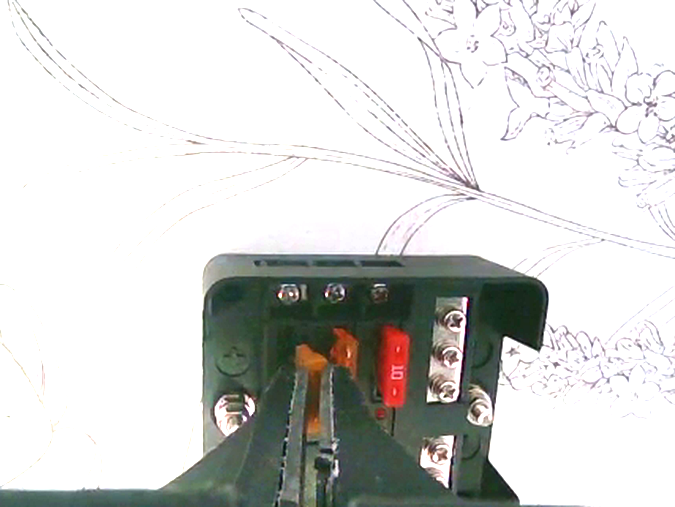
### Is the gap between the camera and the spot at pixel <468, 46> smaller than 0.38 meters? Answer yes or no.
Yes

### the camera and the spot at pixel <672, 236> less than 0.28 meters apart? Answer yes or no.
Yes

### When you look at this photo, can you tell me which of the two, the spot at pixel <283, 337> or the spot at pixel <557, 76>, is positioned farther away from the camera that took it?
The spot at pixel <557, 76>

